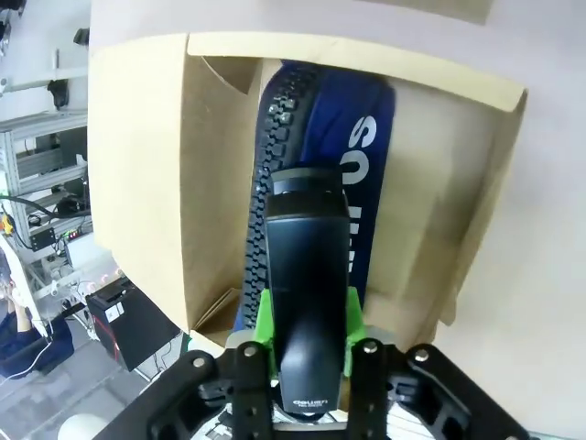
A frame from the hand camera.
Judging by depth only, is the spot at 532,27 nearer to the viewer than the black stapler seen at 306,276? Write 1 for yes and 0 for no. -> 0
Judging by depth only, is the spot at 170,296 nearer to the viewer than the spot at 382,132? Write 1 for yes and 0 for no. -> 0
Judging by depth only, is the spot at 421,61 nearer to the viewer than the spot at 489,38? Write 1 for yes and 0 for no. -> 1
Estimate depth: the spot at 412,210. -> 22.8 cm
